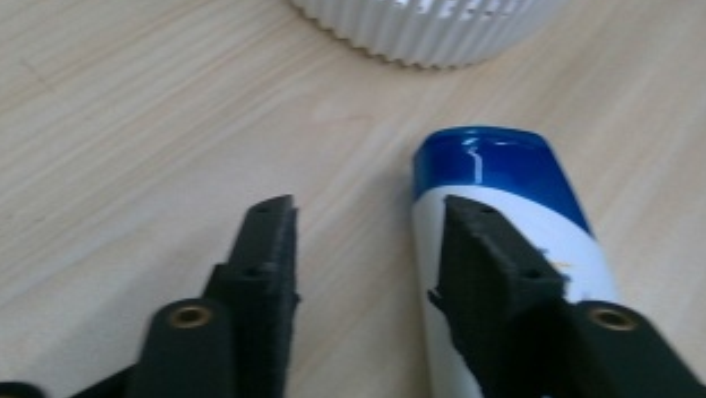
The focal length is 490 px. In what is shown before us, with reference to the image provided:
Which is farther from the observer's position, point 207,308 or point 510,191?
point 510,191

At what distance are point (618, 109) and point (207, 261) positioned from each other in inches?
7.17

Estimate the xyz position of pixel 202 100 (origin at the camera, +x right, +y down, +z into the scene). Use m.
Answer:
(-0.055, -0.036, 0.176)

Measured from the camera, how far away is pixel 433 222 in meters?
0.142

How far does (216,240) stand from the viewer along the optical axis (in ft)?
0.507

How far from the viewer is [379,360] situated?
149 mm

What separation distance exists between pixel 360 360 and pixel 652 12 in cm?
22.8

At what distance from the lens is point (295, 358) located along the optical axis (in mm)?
145

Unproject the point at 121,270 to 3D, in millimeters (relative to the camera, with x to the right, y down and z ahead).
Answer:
(-70, 22, 144)

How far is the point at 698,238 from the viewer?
195mm

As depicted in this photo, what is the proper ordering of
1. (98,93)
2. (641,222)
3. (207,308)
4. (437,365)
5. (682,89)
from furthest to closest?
(682,89), (641,222), (98,93), (437,365), (207,308)

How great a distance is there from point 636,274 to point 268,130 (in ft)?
0.470

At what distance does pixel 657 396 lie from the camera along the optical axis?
0.056m

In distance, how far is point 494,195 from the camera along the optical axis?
0.476ft

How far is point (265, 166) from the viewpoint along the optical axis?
6.68 inches

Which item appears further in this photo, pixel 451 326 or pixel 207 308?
pixel 451 326

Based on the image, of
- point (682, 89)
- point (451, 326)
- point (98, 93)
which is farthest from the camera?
point (682, 89)

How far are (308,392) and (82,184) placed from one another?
97mm

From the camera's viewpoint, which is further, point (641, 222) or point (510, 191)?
point (641, 222)

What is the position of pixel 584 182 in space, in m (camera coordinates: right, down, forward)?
(0.090, -0.007, 0.196)

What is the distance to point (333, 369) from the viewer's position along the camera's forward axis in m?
0.146

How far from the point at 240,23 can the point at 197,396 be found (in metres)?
0.171

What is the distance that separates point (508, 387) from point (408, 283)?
83 mm
